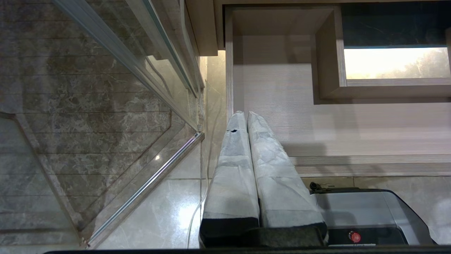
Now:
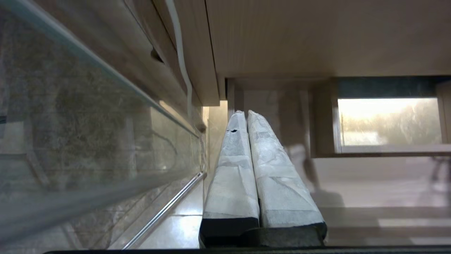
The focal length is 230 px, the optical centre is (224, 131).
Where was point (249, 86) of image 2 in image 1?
[248, 26]
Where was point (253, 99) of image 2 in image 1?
[254, 44]
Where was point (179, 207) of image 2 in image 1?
[176, 169]
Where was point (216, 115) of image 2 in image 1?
[214, 75]
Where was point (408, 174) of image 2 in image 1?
[416, 121]
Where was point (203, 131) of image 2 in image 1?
[200, 91]
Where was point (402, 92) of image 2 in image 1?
[409, 41]
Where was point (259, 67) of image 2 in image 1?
out of view
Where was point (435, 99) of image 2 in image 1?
[445, 47]
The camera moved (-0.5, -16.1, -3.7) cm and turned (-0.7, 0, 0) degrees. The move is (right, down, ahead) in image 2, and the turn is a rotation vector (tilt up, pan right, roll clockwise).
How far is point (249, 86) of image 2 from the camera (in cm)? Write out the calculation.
Same point in image 1: (248, 26)
Lens distortion: small
With the camera's turn undone = (248, 26) rotated by (0.7, 0, 0) degrees = (248, 23)
Disparity in y = 23 - 86 = -63 px
Pixels from centre = 23 - 131 = -108 px
Depth = (focal length × move down - pixels from centre × move ahead) / disparity = (230 × (-16.1) - (-108) × (-3.7)) / (-63) = (-3703 - 399.6) / (-63) = -4102.6 / (-63) = 65.1 cm
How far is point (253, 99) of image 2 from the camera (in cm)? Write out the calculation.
Same point in image 1: (254, 44)
Lens distortion: small
With the camera's turn undone = (254, 44) rotated by (0.7, 0, 0) degrees = (254, 41)
Disparity in y = 41 - 99 = -58 px
Pixels from centre = 41 - 131 = -90 px
Depth = (focal length × move down - pixels from centre × move ahead) / disparity = (230 × (-16.1) - (-90) × (-3.7)) / (-58) = (-3703 - 333) / (-58) = -4036 / (-58) = 69.6 cm
